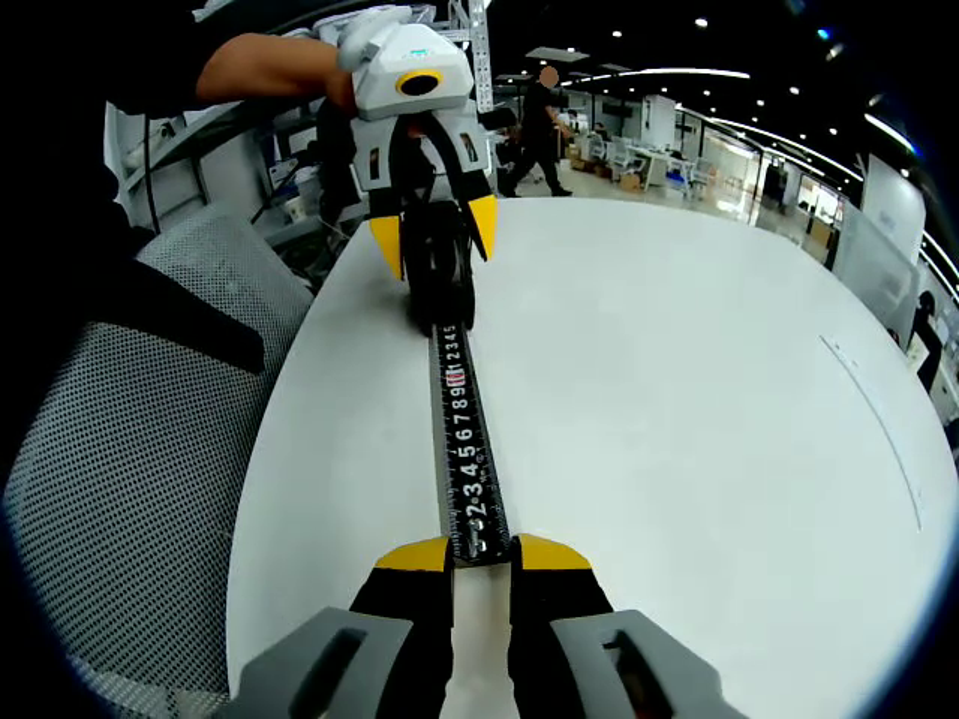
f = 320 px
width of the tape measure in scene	24 mm
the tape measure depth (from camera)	128 mm
